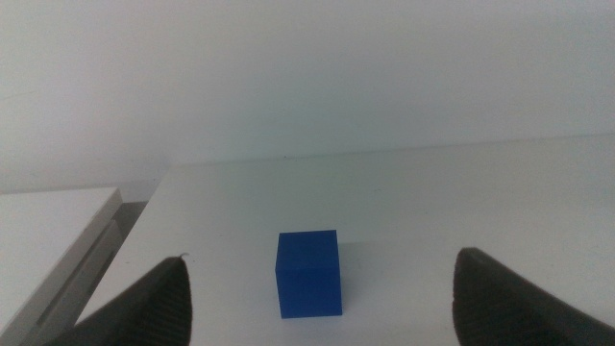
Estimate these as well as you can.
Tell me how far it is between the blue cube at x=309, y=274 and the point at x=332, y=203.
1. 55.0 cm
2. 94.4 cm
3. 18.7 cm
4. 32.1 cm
3

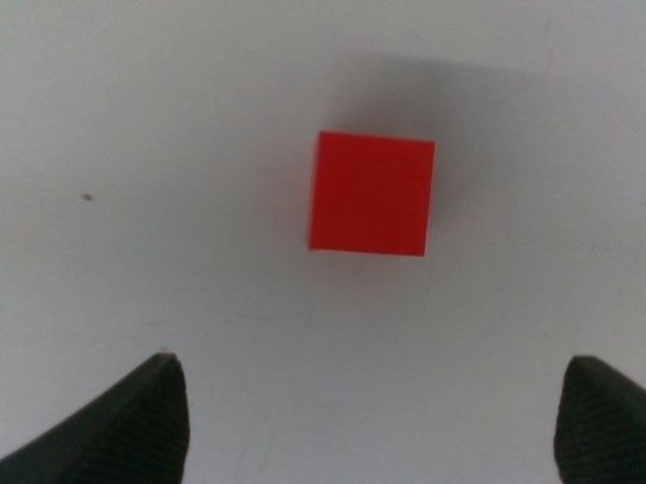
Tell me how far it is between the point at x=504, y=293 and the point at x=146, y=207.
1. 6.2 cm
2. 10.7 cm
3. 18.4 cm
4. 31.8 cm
3

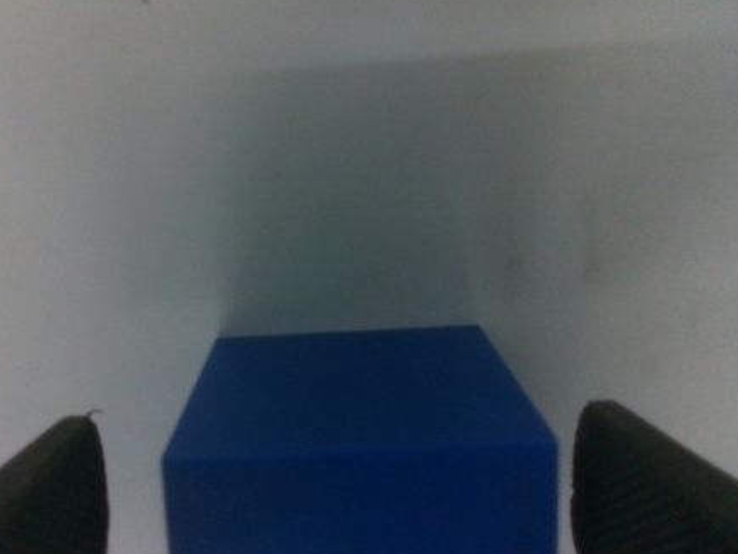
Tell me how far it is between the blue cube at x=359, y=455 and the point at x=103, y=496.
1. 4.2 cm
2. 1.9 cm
1

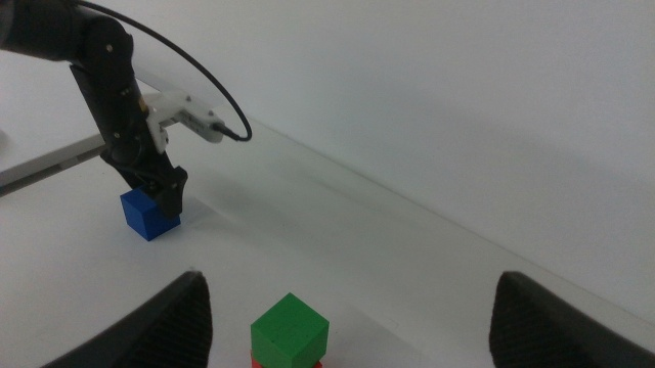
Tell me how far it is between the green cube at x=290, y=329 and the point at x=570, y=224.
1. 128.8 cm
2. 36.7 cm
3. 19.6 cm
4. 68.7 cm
2

